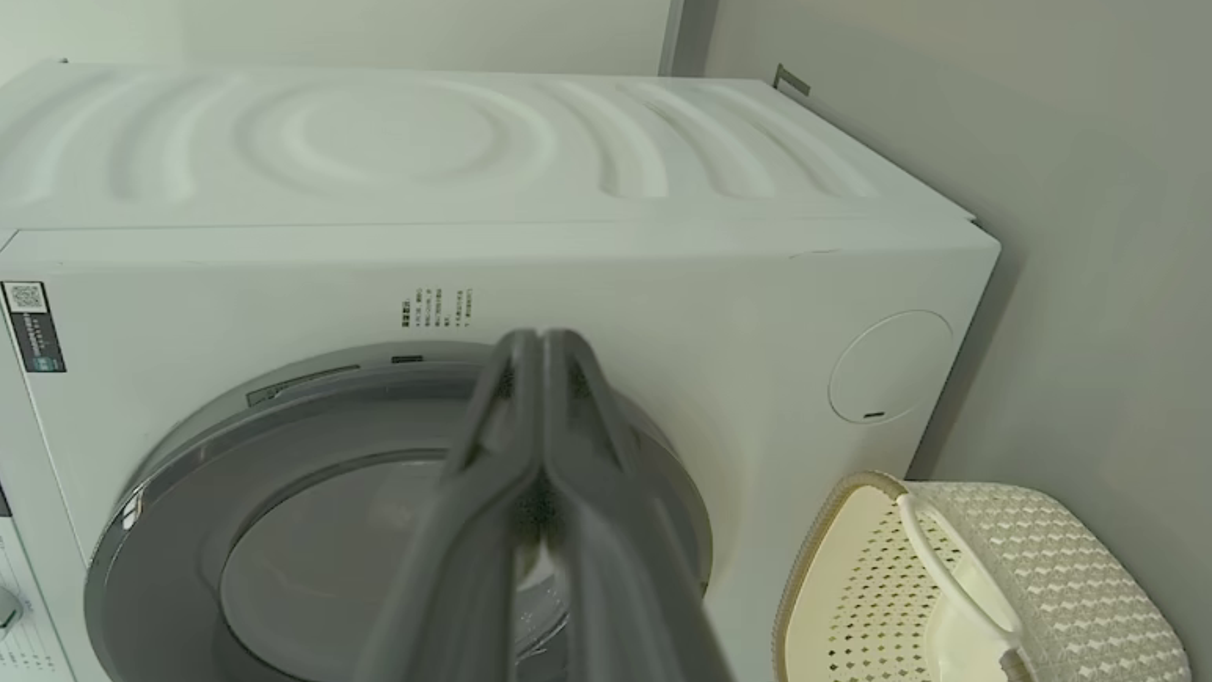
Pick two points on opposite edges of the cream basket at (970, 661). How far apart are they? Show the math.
True span: about 26.6 cm
Opposite edges: (776, 661), (1187, 661)
Apparent span = 1187 - 776 = 411 px
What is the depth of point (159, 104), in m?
0.586
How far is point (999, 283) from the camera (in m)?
0.563
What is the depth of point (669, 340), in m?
0.486
